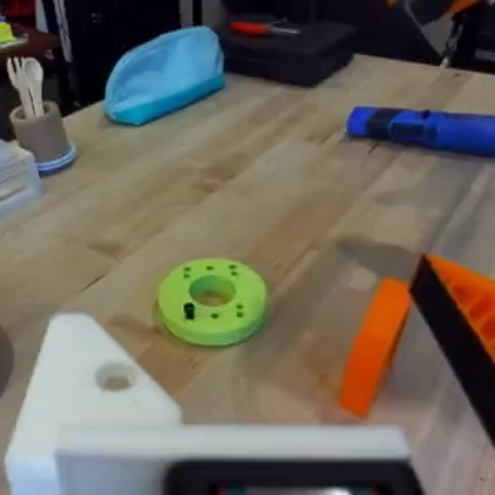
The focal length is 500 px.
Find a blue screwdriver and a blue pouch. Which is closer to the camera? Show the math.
Blue screwdriver: at (464, 132), depth ≈ 57.7 cm
Blue pouch: at (168, 73), depth ≈ 73.0 cm
Depths: 57.7 < 73.0
Closer: blue screwdriver
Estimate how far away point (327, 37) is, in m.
0.813
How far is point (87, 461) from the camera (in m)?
0.085
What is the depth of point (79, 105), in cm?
285.3
